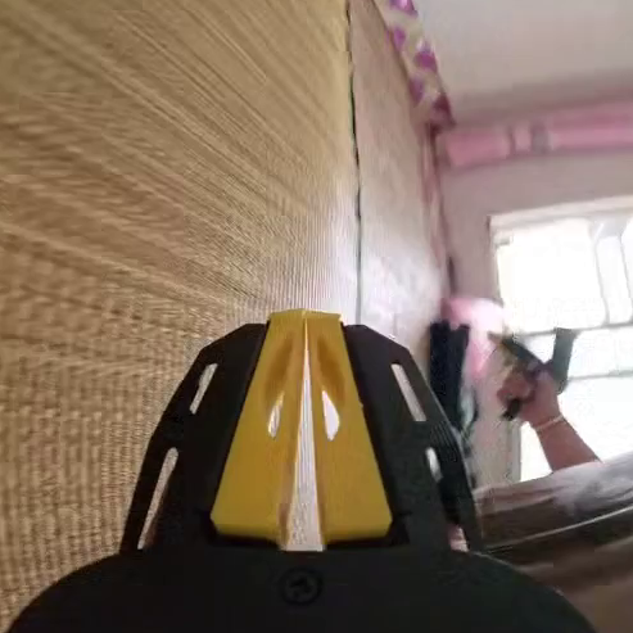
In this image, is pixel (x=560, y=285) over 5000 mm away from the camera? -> Nope
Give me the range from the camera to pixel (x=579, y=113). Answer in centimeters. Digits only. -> 199
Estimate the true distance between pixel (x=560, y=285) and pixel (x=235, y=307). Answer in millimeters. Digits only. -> 2689
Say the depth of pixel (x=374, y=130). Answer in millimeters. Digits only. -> 1046
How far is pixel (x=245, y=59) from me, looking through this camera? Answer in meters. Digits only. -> 0.44
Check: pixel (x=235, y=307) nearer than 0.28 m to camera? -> Nope
